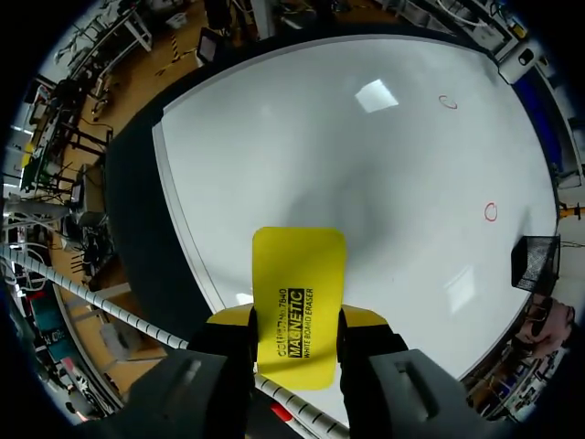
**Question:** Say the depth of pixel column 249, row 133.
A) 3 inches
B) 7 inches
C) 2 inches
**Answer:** B

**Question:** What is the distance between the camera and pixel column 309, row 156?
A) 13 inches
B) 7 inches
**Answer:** B

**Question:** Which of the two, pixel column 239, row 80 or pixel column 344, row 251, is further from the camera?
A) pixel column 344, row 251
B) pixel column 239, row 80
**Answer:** B

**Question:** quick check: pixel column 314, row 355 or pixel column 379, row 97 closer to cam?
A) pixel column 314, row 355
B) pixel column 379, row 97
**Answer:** A

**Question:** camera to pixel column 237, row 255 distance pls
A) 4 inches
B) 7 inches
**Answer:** B

